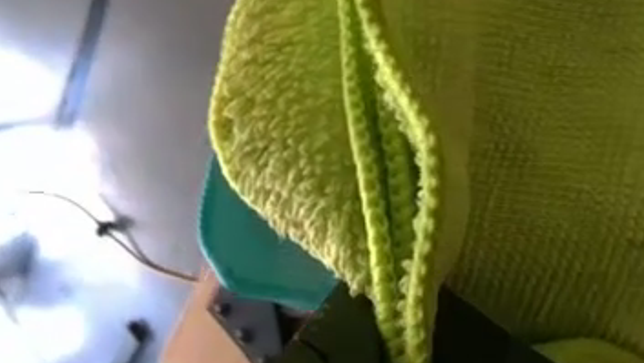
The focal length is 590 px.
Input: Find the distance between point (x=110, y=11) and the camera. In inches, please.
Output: That's 71.6 inches.
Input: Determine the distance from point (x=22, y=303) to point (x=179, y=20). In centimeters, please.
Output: Roughly 168.0 centimeters in a straight line.
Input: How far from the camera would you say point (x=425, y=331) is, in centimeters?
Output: It's about 7.8 centimeters away.
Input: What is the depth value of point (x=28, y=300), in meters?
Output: About 2.583 meters from the camera.
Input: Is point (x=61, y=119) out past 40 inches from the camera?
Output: Yes.
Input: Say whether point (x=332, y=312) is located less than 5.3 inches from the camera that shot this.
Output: Yes.
